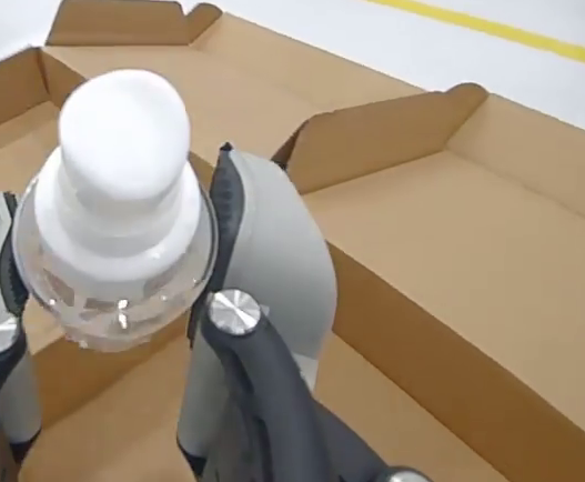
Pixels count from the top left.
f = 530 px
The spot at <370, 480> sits 8.2 centimetres from the camera.
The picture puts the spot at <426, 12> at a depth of 198.4 centimetres.
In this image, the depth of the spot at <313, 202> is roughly 35.6 centimetres.
